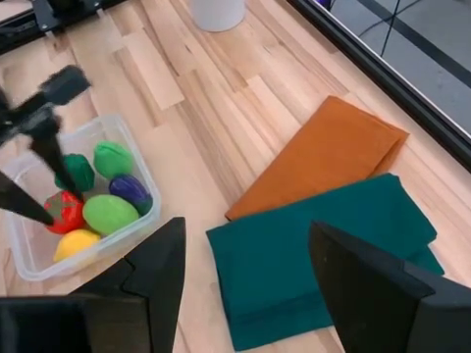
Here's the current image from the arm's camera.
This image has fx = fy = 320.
Q1. What advance is still needed to bring the fingertips level with the dark green cloth at (271,262)?
A1. approx. 20 centimeters

Q2. From the wrist cam's point of view, where is the dark green cloth at (271,262) relative to the gripper's aim, horizontally and vertically?
A2. right 5 centimeters, down 15 centimeters

